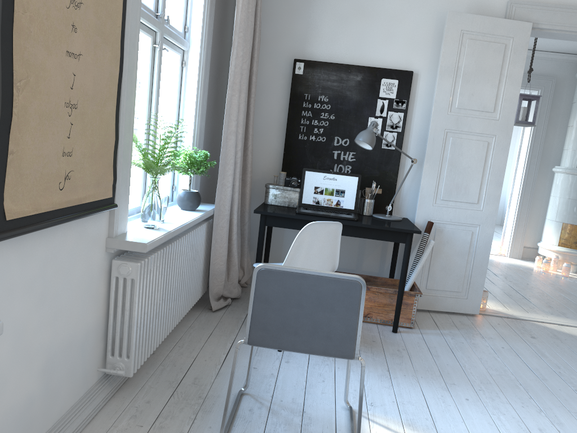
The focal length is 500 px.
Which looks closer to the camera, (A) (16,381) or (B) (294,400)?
(A) (16,381)

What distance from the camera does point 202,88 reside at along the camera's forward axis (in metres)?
3.32

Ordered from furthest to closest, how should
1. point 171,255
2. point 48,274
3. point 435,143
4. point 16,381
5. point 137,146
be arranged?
1. point 435,143
2. point 171,255
3. point 137,146
4. point 48,274
5. point 16,381

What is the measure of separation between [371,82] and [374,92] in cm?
9

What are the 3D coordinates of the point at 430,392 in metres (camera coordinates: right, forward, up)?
(0.77, 2.73, -0.91)

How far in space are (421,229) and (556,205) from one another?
359 centimetres

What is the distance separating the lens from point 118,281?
227 cm

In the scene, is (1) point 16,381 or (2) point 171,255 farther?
(2) point 171,255

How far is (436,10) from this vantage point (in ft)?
12.8

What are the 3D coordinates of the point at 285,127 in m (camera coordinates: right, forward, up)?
(-0.02, 4.14, 0.82)

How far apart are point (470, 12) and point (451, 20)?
0.88ft

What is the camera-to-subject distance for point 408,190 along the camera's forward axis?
4.14 metres

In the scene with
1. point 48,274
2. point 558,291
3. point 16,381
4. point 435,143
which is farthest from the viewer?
point 558,291

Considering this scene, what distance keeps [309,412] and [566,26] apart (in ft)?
11.3

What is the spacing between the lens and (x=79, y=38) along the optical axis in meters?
1.66

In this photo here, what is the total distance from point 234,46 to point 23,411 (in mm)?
2382

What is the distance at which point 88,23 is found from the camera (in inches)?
67.4

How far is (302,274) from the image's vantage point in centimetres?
185

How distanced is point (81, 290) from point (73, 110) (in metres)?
0.72

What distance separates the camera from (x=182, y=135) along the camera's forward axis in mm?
3318

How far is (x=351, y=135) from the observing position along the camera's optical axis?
4048 millimetres

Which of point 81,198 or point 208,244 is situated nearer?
point 81,198

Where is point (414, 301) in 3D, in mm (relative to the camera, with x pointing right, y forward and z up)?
(922, 3659, -558)
